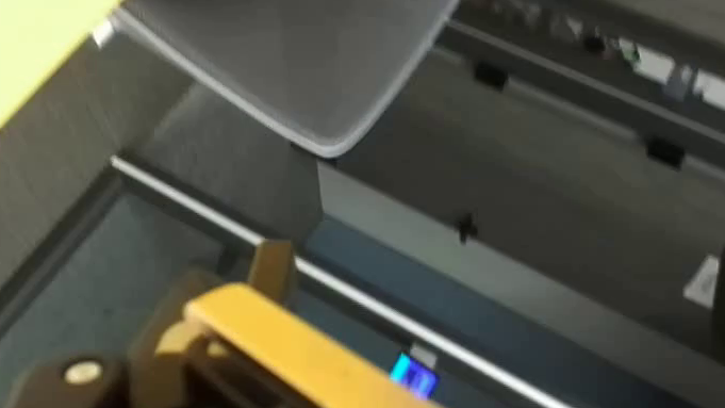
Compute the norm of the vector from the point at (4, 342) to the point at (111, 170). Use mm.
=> Approx. 559 mm.
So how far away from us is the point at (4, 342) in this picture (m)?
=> Approx. 2.227 m.
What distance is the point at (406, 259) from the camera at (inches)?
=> Approx. 124.2 in.
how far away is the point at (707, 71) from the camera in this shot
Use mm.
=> Approx. 1791 mm.
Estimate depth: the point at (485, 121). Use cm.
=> Approx. 228.6 cm.
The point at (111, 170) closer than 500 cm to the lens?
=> Yes.
